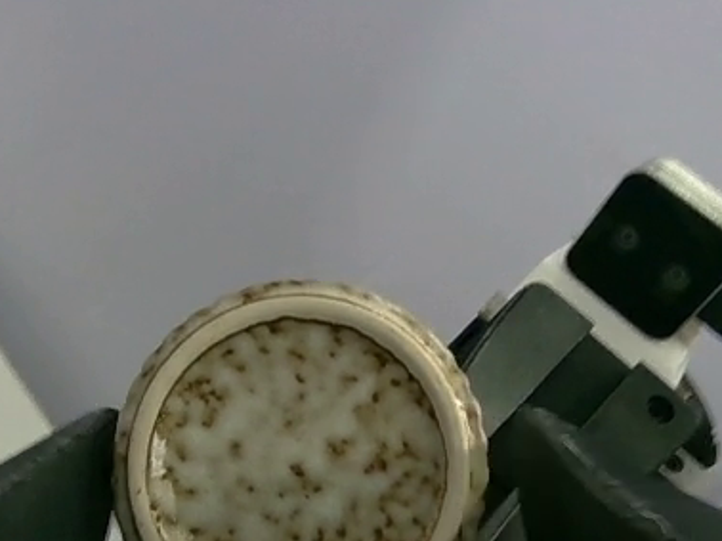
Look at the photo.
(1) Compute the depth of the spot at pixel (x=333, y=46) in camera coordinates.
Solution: 73.7 centimetres.
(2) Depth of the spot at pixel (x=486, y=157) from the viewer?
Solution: 74.5 centimetres.
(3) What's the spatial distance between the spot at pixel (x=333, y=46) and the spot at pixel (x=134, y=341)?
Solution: 36.3 centimetres.
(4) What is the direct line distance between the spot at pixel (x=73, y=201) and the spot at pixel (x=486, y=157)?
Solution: 42.0 centimetres.
